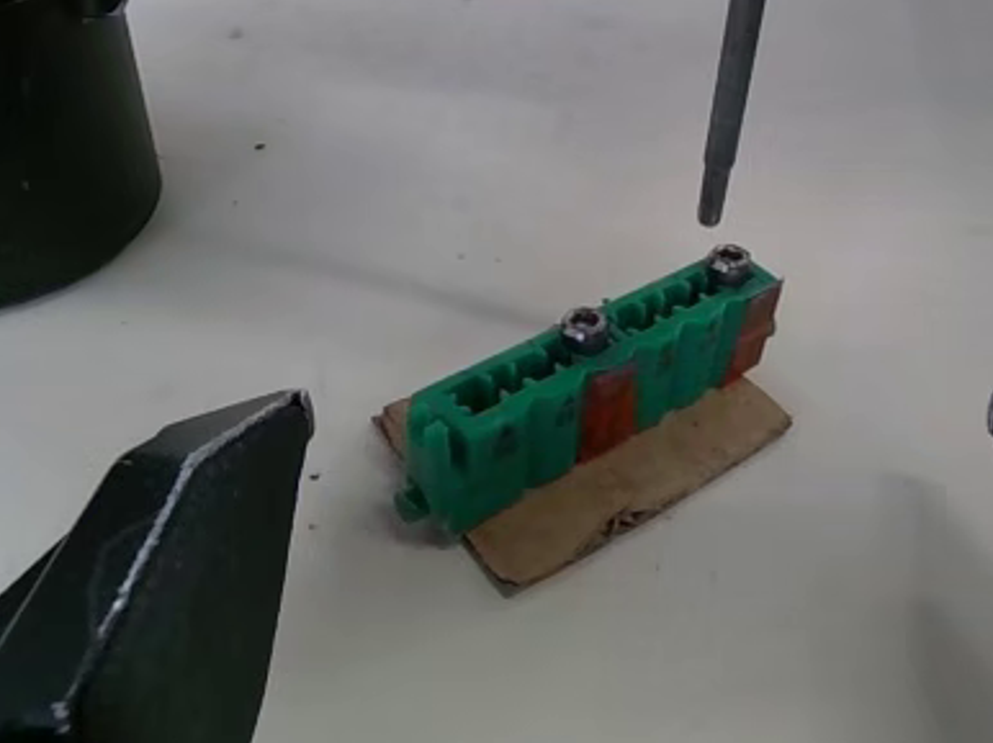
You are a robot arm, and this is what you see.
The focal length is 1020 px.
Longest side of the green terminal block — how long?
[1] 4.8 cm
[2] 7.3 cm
1
